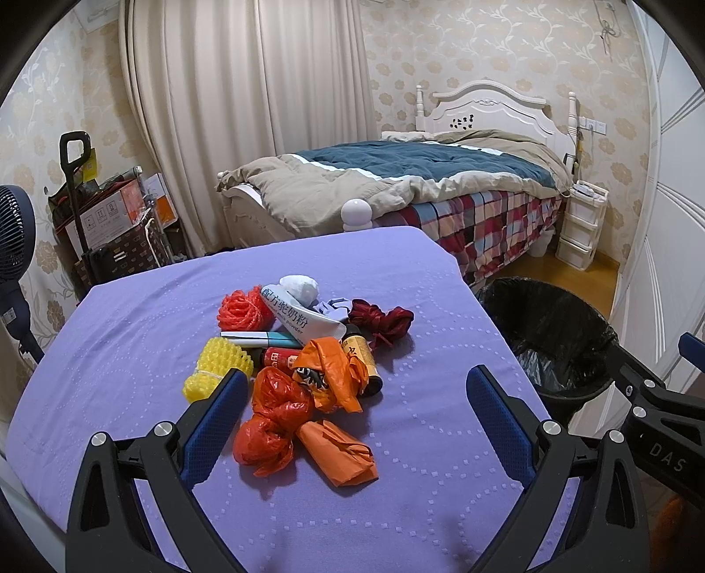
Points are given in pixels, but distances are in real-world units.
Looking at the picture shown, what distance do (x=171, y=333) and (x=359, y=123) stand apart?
2495 mm

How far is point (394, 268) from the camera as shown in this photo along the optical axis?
1.165ft

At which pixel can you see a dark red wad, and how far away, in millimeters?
(381,318), 243 millimeters

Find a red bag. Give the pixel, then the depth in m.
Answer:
(273, 423), 0.160 m

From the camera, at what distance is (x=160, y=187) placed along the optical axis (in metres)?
1.285

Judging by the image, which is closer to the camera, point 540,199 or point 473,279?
point 473,279

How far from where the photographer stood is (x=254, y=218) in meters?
1.111

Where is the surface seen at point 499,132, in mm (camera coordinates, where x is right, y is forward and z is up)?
(1036, 1483, 1173)

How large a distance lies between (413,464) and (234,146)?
2.118m

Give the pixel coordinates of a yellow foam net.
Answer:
(216, 368)

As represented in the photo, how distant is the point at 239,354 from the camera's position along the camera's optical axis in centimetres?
20.5

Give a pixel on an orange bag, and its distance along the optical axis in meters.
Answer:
[337,452], 0.150 meters

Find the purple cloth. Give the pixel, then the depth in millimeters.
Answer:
(132,335), 286 millimeters

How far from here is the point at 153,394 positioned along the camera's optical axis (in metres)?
0.208

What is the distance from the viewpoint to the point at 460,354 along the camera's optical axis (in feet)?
0.741

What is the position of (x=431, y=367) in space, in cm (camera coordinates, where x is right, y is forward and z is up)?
(6.4, 22.0, -6.1)

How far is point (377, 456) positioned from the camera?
16.2 cm

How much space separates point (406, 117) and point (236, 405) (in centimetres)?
292.3

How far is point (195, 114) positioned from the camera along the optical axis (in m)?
1.328

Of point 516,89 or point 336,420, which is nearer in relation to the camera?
point 336,420

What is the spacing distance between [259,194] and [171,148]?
122.0 cm

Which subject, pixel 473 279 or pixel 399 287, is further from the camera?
pixel 473 279
